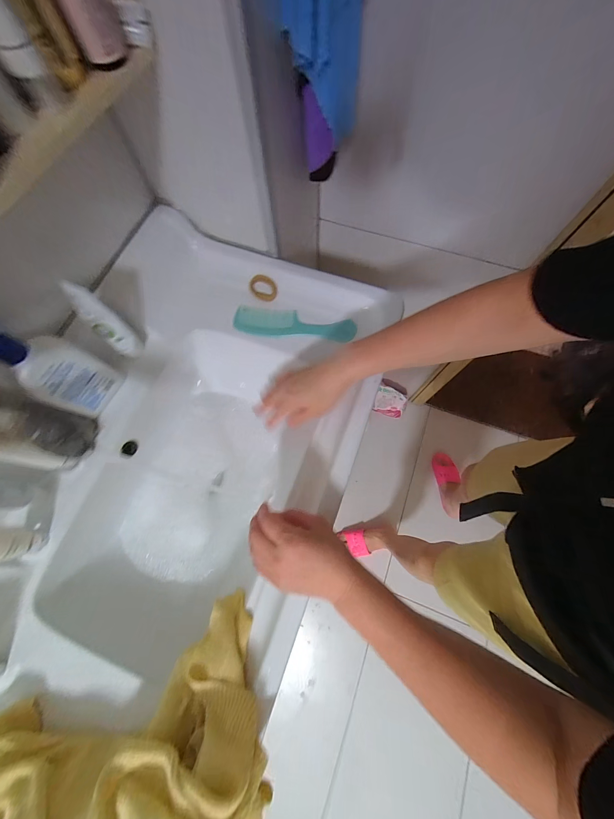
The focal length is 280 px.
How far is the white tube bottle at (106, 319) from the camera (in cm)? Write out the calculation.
Edge pixels: (59, 282), (141, 355)
True size: about 16.2 cm
Apparent size = sqrt((141 - 59)^2 + (355 - 282)^2) = 110 px
Distance = focal length * true size / apparent size = 280 * 16.2 / 110 = 41.2 cm
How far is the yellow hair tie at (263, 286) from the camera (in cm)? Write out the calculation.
Edge pixels: (248, 288), (277, 288)
True size: about 5.4 cm
Apparent size = 277 - 248 = 29 px
Distance = focal length * true size / apparent size = 280 * 5.4 / 29 = 52.1 cm
